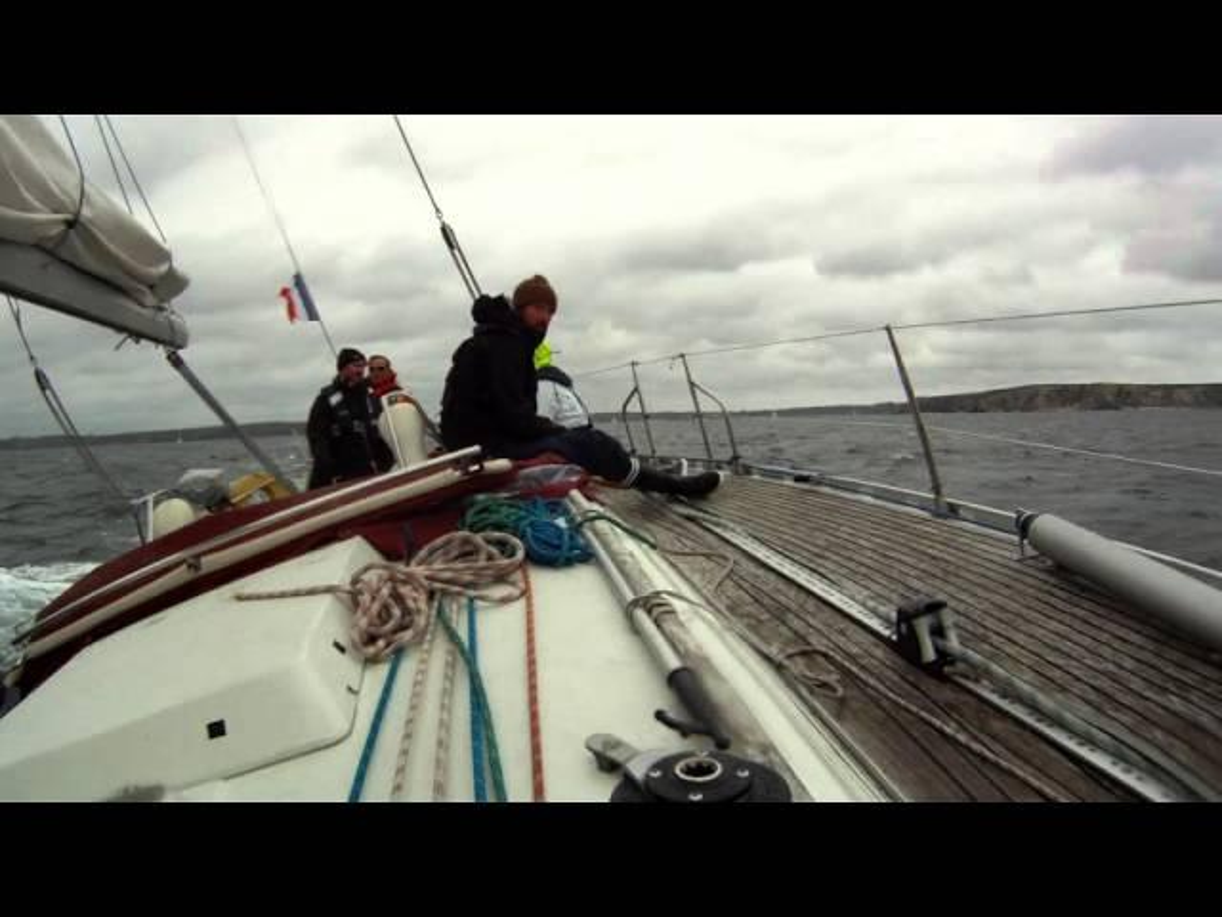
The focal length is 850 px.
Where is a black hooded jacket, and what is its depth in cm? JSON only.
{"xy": [493, 383], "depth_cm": 312.2}
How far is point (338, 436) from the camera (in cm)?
460.3
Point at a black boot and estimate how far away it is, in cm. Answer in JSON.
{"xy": [676, 482], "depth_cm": 376.2}
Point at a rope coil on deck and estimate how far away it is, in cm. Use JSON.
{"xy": [421, 585], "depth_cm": 188.4}
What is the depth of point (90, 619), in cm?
202.4
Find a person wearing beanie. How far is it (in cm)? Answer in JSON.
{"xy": [514, 398], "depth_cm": 318.2}
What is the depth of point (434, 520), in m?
2.448
